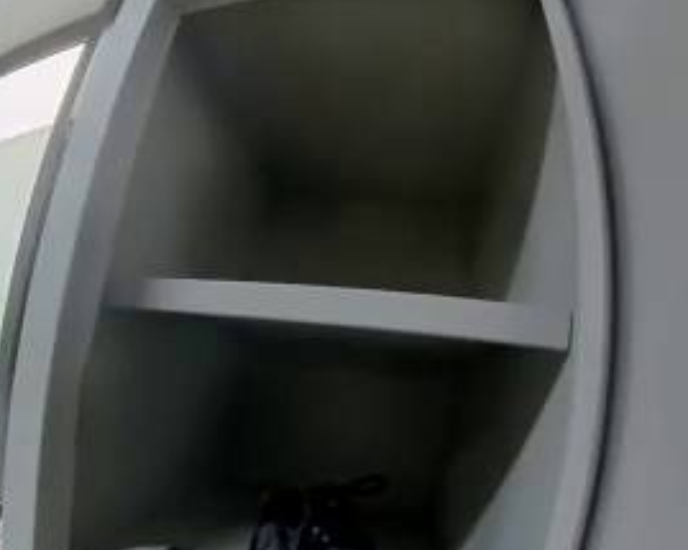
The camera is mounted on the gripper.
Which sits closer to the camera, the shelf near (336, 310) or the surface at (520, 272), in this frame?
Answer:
the shelf near (336, 310)
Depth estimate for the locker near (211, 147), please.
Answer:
321 millimeters
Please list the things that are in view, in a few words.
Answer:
Grey cabinet, shelf board, dark spotted item
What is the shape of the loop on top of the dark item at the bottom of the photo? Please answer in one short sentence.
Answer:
The loop is a narrow, elongated oval.
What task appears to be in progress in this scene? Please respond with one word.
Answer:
Storage
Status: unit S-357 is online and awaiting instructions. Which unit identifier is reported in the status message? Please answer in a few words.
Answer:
Unit S-357
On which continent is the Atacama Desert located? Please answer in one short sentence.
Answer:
The Atacama Desert is located in South America.
